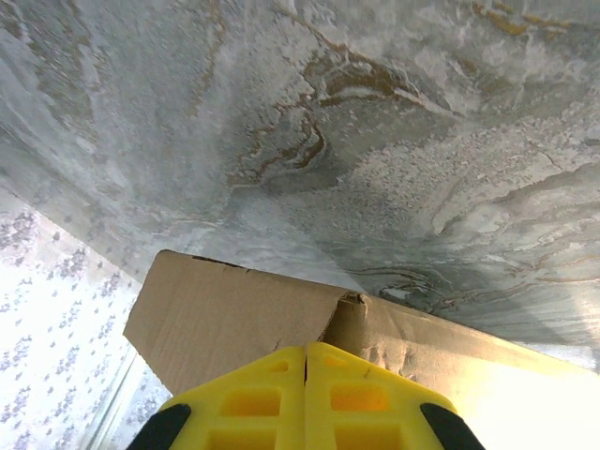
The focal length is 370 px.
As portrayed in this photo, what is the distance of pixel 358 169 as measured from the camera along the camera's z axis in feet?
0.506

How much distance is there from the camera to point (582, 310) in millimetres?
203

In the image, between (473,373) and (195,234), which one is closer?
(473,373)

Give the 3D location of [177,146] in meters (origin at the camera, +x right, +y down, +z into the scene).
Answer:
(-0.064, -0.041, 0.188)

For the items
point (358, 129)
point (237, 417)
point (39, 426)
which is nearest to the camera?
point (237, 417)

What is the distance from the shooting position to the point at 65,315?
541 mm

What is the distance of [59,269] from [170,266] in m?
0.412

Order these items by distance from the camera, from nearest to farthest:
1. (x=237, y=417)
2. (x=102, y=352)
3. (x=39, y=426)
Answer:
(x=237, y=417)
(x=39, y=426)
(x=102, y=352)

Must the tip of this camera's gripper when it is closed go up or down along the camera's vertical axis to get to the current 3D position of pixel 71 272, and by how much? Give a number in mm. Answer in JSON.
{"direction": "down", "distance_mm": 33}

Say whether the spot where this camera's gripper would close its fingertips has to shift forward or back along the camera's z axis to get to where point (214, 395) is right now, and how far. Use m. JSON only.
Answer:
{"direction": "back", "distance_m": 0.026}

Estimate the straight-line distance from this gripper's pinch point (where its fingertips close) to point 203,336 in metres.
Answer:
0.060

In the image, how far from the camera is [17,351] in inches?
18.59

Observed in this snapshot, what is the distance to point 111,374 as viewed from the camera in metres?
0.720

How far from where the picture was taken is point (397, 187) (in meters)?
0.157

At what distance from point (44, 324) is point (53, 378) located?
0.365 ft

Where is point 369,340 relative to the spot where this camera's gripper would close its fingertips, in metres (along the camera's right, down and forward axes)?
(0.018, -0.004, 0.007)

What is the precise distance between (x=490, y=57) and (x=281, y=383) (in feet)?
0.304

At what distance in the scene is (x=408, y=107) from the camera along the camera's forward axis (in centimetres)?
11.6

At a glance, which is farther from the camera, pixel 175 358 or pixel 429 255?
pixel 429 255

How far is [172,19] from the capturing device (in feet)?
0.377

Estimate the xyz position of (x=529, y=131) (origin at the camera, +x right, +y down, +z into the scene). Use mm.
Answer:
(68, -28, 109)

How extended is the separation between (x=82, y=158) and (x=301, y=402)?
244 mm

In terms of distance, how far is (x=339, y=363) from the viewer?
0.264 feet

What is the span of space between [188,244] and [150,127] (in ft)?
0.612

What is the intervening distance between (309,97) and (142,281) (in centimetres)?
68.0

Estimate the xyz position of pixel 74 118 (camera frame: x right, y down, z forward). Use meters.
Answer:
(-0.123, -0.058, 0.196)

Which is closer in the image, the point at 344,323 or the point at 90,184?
the point at 344,323
